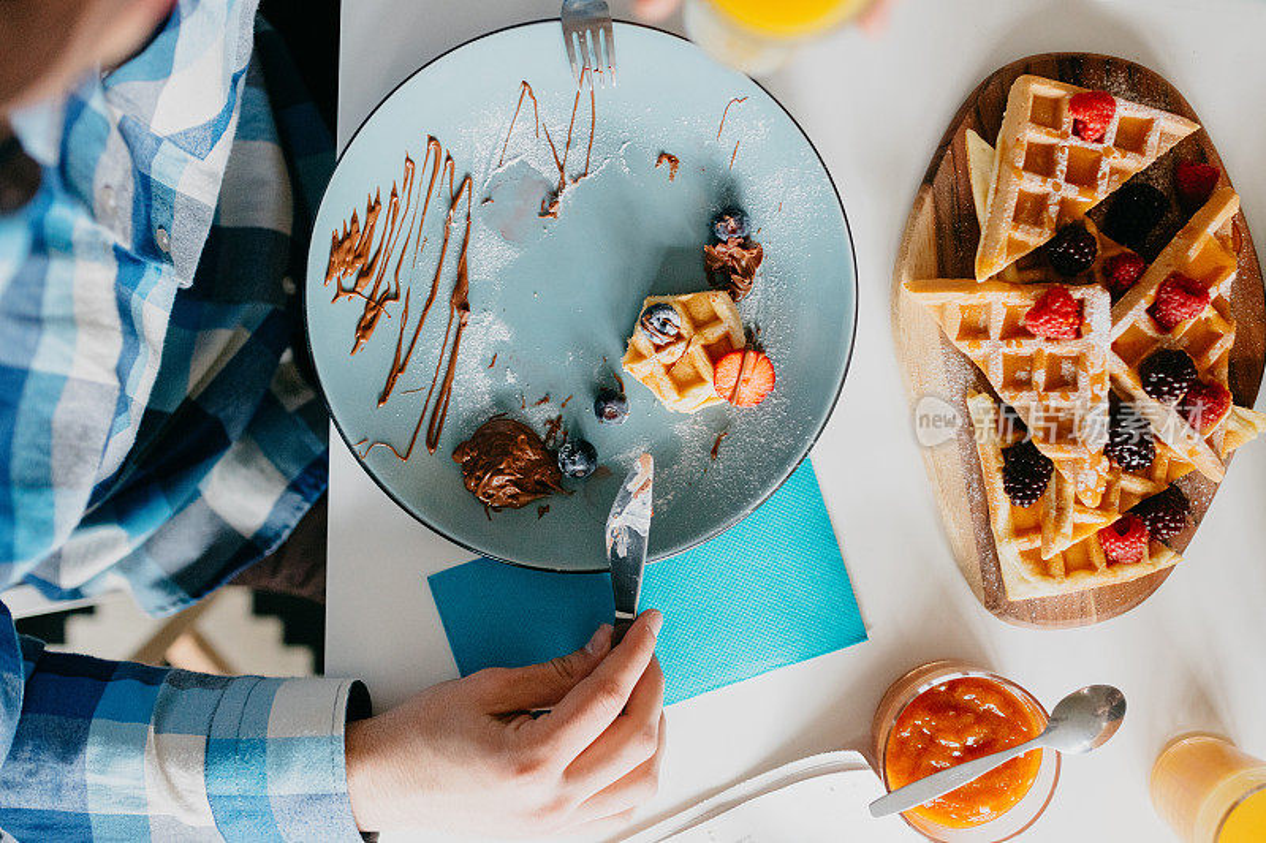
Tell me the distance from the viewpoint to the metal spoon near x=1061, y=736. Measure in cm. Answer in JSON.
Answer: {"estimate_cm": 49.0}
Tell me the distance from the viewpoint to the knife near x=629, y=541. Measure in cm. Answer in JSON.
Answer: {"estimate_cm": 49.4}
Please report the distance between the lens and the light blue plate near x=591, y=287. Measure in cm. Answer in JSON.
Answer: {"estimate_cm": 52.0}
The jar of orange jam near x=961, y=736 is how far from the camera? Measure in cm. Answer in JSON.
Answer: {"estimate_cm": 50.0}
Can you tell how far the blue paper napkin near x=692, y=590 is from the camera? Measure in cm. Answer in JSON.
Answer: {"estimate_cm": 52.5}
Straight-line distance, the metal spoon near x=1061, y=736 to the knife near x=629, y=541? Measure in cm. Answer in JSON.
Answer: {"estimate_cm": 22.4}
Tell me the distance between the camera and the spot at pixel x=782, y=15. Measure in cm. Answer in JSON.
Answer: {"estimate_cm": 55.5}
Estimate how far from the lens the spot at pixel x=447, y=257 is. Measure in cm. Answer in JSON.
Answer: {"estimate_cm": 51.9}
